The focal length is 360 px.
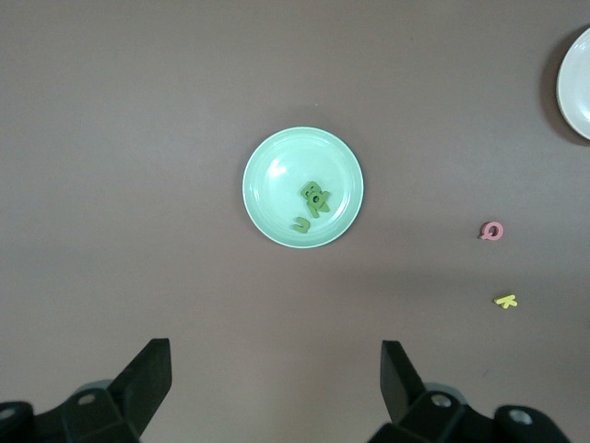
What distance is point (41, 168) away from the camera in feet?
2.038

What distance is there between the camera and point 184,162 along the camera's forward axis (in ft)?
2.020

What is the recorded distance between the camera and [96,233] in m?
0.634

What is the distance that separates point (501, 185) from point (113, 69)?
689 mm

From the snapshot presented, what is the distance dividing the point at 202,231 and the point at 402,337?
40.7cm

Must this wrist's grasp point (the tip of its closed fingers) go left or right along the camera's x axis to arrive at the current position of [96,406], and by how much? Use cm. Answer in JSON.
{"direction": "left", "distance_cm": 4.7}

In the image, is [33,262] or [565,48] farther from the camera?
[33,262]

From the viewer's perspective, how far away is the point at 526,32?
1.901ft

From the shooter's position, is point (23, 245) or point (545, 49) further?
point (23, 245)

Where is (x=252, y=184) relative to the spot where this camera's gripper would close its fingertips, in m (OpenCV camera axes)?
(-0.067, -0.132, 0.436)

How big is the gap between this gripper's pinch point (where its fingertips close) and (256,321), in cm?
50.2

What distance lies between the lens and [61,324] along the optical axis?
656mm

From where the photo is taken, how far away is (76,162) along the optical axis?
61.9 cm

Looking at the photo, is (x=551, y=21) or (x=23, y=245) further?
(x=23, y=245)

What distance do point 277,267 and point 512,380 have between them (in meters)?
0.482

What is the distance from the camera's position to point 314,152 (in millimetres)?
604

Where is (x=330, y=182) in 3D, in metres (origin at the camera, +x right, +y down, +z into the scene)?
(0.055, -0.073, 0.610)

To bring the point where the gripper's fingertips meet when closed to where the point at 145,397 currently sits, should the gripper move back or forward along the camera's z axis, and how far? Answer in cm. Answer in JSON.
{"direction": "back", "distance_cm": 3.8}

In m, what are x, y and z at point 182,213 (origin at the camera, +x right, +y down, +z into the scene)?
(-0.202, -0.021, 0.627)

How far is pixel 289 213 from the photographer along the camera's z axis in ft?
2.030

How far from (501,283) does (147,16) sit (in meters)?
0.763

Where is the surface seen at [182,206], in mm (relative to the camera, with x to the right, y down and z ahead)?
(-201, -34, 625)

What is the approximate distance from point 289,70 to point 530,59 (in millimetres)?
399

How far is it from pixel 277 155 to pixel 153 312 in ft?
1.191

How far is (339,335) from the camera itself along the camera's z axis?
2.131 ft
